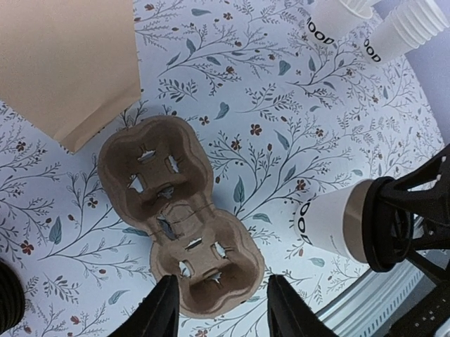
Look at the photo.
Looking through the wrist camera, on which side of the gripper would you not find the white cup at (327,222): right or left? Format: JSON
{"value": "left"}
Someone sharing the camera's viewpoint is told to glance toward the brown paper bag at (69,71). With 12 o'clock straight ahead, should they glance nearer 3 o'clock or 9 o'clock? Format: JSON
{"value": "9 o'clock"}
